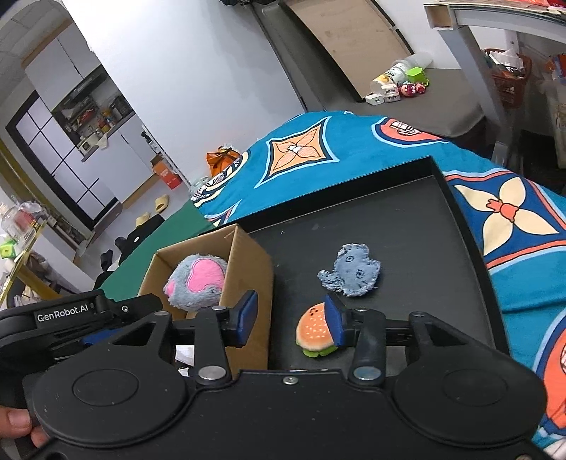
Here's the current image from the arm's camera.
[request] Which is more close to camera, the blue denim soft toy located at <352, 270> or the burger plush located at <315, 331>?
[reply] The burger plush
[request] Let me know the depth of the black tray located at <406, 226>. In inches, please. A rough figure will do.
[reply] Roughly 12in
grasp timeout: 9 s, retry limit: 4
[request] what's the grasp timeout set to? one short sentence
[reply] The grasp timeout is 9 s.
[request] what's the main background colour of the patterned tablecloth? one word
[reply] Blue
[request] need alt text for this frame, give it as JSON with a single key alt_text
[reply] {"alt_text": "Black gripper over a dark tray with soft toys and a cardboard box, on a table with a patterned cloth"}
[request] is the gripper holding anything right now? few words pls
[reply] Nothing, fingers are open
